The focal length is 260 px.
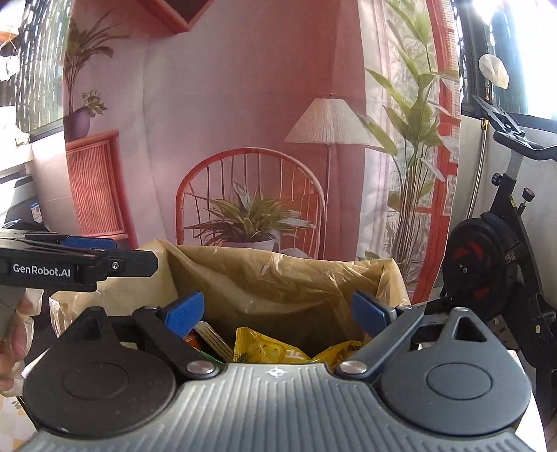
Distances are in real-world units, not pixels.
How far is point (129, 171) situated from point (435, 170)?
89.6 centimetres

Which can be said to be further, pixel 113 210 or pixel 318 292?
pixel 113 210

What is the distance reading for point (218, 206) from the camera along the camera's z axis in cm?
65.7

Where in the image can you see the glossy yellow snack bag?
(268,349)

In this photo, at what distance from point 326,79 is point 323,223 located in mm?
390

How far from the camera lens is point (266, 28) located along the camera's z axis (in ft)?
1.641

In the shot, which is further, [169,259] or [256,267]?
[169,259]

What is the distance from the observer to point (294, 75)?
1.828 ft

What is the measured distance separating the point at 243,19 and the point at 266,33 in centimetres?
7.3

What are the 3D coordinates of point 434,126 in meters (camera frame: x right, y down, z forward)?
(0.489, -0.316, 0.646)

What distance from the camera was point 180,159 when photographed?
598 millimetres

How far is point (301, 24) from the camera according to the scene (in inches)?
19.83

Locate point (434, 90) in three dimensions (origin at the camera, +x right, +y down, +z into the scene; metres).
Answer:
(0.483, -0.424, 0.600)

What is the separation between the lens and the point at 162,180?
0.610m

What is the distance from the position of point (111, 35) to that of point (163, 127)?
0.330 meters

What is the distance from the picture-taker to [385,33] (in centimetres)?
52.8

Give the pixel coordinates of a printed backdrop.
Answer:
(243, 104)

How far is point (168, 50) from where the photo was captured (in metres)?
0.487

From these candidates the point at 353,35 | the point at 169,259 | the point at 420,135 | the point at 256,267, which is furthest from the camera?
the point at 420,135
